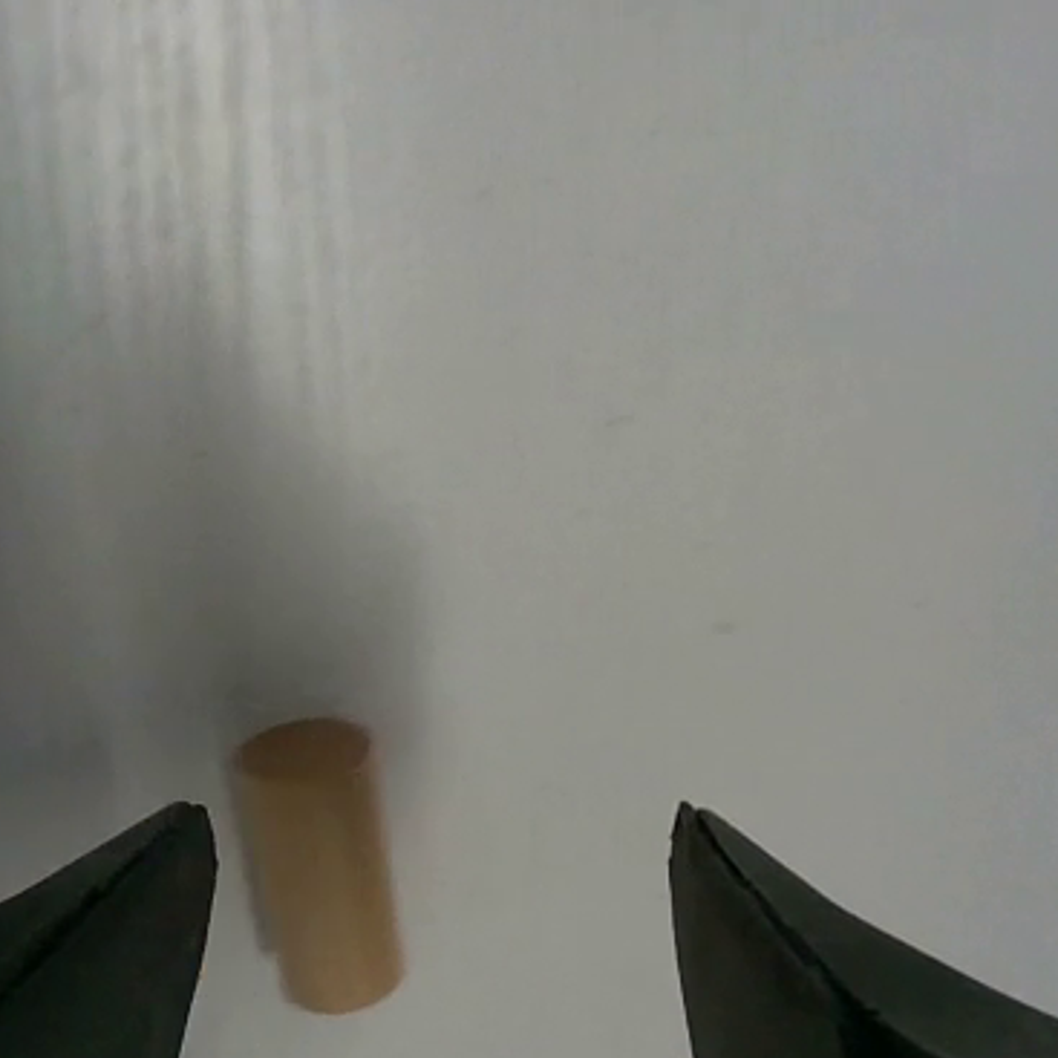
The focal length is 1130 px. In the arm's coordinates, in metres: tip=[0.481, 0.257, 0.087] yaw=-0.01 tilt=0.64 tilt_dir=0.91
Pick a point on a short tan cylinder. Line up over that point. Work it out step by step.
Short tan cylinder: at (307, 794)
Going straight down, the gripper lands at: (300, 660)
Offset right in the image ≈ -0.005 m
Offset up in the image ≈ -0.016 m
Image right, in the arm's axes = (cos(yaw), sin(yaw)) = (cos(-0.01), sin(-0.01)) = (1.000, -0.010)
Image up, in the arm's axes = (-sin(yaw), cos(yaw)) = (0.010, 1.000)
Move = offset right * image right + offset up * image up = -0.005 * (1.000, -0.010) + (-0.016) * (0.010, 1.000) = (-0.005, -0.016) m
Target = tip + move = (0.481, 0.257) + (-0.005, -0.016) = (0.476, 0.241) m
Distance to move = sqrt((-0.005)^2 + (-0.016)^2) = 0.017 m
Lined up to begin with (within 0.02 m)? 0.017 < 0.02, so yes
